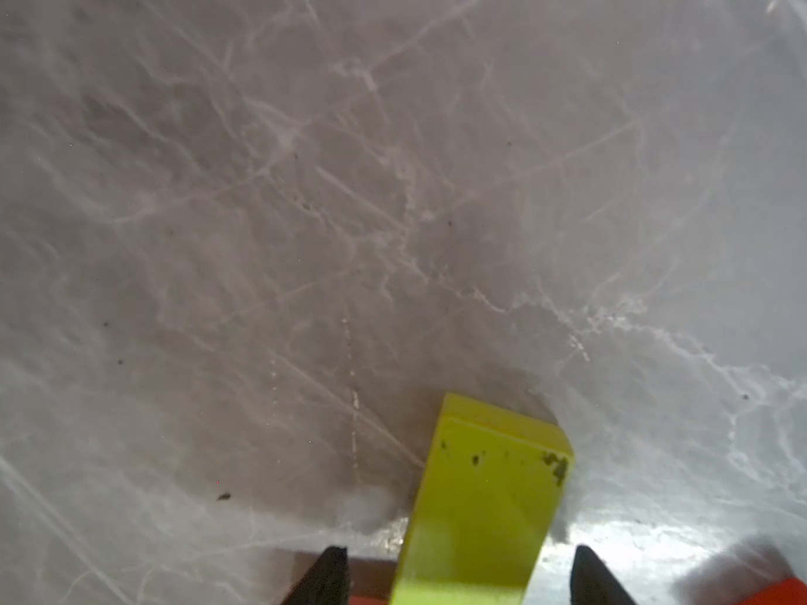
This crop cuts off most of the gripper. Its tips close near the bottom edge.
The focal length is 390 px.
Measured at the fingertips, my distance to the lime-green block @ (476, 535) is 1.5 cm.
